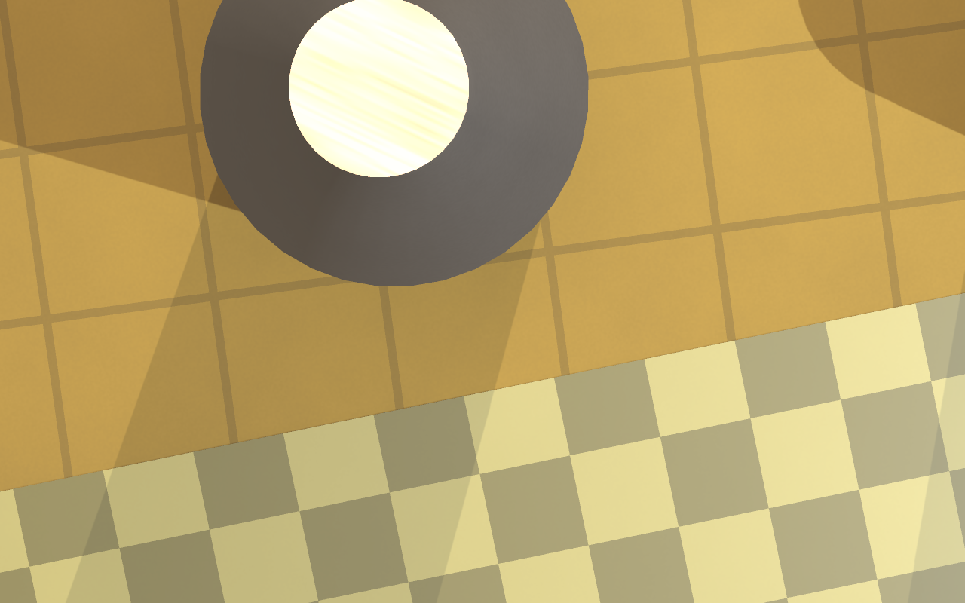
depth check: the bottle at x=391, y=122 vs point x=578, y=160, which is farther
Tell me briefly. From the camera's viewpoint, the farther of the bottle at x=391, y=122 and point x=578, y=160 is point x=578, y=160.
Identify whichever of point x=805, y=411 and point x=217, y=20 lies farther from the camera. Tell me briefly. Of point x=805, y=411 and point x=217, y=20, the one with the larger depth is point x=805, y=411.
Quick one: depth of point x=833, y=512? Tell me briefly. Measured from the camera, point x=833, y=512 is 97.3 centimetres away.
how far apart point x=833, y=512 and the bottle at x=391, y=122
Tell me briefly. The 3D distance between point x=833, y=512 and the bottle at x=391, y=122 comes to 33.1 centimetres.
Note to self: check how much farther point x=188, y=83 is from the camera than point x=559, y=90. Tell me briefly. From the camera, point x=188, y=83 is more distant than point x=559, y=90 by 20.0 centimetres.
